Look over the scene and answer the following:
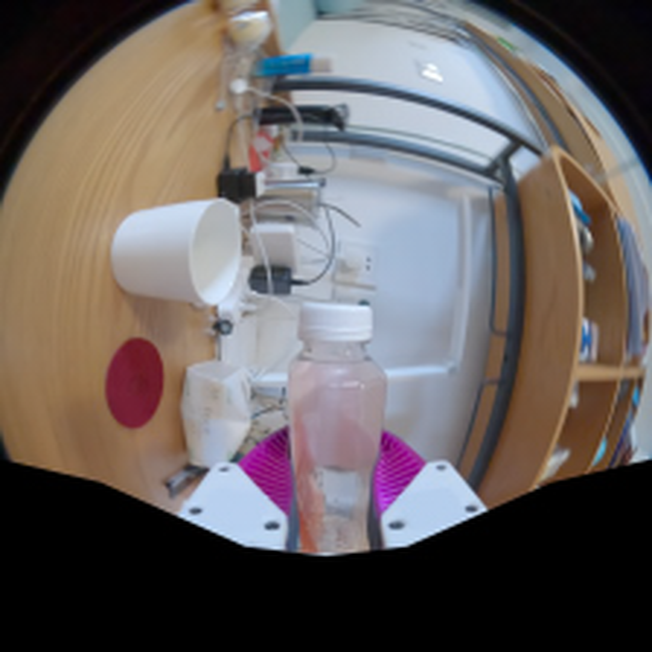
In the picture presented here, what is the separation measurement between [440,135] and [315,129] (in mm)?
308

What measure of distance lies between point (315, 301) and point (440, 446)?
42.5 centimetres

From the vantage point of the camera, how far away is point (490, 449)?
0.358 metres

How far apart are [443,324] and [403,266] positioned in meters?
0.144

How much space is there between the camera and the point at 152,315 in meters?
0.202

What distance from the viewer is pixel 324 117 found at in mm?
293

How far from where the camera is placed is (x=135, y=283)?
5.69 inches

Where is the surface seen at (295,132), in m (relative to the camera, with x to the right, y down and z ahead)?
(-0.068, -0.418, 0.432)

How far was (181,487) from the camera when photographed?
0.786ft

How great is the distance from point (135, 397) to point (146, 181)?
0.192 meters

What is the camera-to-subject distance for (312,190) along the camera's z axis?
33.4 centimetres

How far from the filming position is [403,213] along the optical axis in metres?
0.472

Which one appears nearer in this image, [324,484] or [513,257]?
[324,484]

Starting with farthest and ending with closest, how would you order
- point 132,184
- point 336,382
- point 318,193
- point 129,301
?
point 318,193 > point 129,301 > point 132,184 > point 336,382

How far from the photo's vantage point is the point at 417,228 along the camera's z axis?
473 millimetres

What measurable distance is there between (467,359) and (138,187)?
0.596 metres

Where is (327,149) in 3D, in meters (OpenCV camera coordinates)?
(0.001, -0.390, 0.470)

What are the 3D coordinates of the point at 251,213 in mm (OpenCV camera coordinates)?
(-110, -162, 337)

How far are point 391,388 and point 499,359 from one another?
224 millimetres

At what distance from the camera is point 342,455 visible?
101 millimetres

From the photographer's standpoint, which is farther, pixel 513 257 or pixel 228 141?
pixel 513 257

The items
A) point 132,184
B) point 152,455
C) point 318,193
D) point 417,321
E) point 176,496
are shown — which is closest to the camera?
point 132,184
